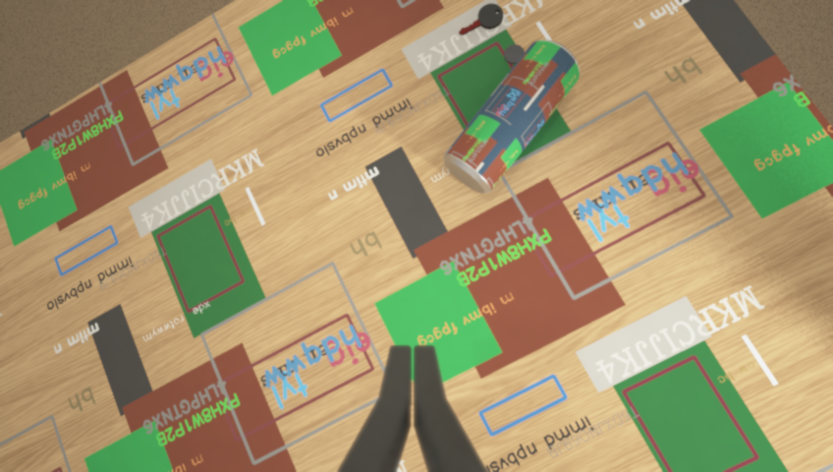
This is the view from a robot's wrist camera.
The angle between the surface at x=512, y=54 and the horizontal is 0°.
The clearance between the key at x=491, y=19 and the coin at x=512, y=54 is 1.0 inches.
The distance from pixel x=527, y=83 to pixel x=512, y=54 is 3.0 inches.
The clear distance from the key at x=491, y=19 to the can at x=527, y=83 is 2.1 inches.
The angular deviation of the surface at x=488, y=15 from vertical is 90°.
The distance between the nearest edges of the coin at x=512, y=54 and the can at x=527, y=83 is 0.5 inches.
